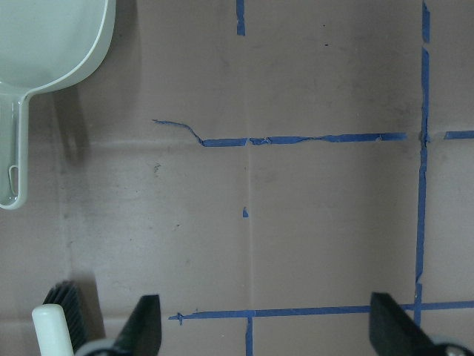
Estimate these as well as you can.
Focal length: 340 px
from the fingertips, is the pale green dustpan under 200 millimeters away nope
